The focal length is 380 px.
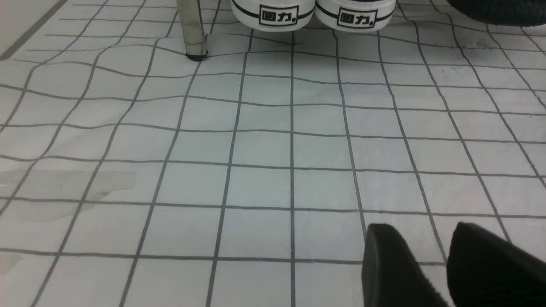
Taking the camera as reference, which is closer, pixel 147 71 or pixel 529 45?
pixel 147 71

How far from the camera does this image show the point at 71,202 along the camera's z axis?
0.266 metres

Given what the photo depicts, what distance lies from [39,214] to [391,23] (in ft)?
1.362

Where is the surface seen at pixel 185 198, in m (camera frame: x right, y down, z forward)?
(-0.063, 0.029, 0.271)

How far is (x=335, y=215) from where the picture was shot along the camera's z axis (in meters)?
0.265

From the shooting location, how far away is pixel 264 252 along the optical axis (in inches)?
9.56

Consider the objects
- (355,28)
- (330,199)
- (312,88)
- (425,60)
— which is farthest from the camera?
(425,60)

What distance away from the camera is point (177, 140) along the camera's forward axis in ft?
1.027

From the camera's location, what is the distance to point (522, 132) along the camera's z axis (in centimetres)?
33.3

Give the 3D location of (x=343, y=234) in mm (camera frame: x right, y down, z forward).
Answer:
(45, 50, 254)

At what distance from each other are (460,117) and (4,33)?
0.485 m

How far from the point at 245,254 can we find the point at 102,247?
89 mm

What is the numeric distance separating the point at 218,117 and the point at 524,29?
0.400m

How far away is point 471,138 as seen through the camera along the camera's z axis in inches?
12.81

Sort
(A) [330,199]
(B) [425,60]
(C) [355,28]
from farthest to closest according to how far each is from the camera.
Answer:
(B) [425,60] > (C) [355,28] > (A) [330,199]

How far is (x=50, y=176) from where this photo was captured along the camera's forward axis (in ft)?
0.923

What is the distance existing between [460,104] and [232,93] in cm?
21.3

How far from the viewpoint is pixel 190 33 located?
381 mm

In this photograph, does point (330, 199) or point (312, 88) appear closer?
point (330, 199)

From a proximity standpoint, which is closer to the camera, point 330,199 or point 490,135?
point 330,199

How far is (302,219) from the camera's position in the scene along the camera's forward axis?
0.856 ft

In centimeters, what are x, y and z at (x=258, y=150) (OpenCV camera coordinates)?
(-1.3, -0.6, 30.8)

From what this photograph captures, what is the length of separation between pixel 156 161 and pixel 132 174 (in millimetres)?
20
